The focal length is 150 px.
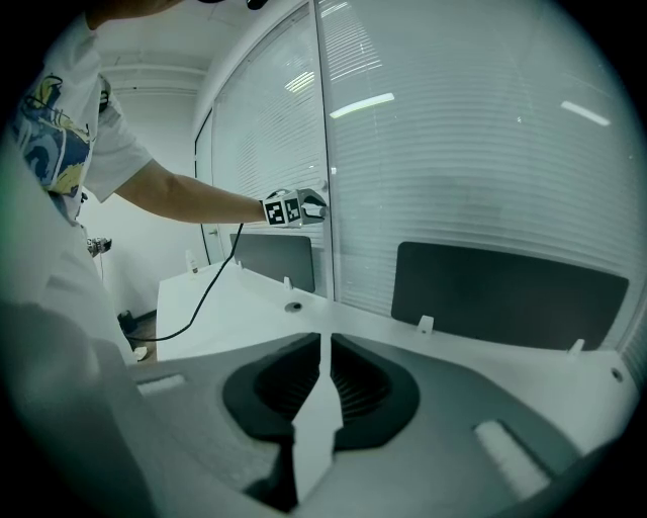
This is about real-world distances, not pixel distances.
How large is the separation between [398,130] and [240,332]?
2.516 feet

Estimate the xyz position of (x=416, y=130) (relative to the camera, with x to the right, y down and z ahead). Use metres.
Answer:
(0.240, -0.331, 0.294)

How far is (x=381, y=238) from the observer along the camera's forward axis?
428mm

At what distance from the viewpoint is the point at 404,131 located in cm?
31.1

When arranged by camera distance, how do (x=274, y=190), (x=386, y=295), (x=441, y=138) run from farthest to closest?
1. (x=274, y=190)
2. (x=386, y=295)
3. (x=441, y=138)

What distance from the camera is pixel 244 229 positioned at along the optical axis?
90.1 cm

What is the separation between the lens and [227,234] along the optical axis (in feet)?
3.63

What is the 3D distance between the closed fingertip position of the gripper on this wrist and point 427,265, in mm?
351

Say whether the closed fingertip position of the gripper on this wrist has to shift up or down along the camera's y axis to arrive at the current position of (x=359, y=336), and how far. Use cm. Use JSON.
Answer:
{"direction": "down", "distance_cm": 17.2}

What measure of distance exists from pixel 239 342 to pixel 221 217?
35.9cm

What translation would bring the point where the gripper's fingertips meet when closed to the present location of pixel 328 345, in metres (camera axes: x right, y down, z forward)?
(0.017, 0.178, 0.259)

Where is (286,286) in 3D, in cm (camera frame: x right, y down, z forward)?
(-17.6, 14.0, 69.6)

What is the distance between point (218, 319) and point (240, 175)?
80.3cm

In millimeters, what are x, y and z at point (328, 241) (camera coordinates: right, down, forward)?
(14, -54, 531)

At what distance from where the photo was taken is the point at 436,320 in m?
0.34

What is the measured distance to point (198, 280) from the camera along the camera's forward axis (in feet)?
2.75

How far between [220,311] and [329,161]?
70.0 centimetres

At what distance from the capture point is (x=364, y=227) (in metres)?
0.45

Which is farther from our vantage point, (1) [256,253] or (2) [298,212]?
(1) [256,253]

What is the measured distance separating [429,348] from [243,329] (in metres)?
0.55

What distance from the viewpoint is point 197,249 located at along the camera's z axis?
1842 mm

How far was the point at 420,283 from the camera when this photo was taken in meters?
0.35

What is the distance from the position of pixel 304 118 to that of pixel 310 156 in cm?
16.4

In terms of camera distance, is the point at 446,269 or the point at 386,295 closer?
the point at 446,269

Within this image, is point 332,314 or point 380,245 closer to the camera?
point 380,245

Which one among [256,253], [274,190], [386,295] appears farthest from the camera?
[256,253]

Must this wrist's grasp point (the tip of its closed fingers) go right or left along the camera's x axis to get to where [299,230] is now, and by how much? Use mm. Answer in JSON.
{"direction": "left", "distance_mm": 91}
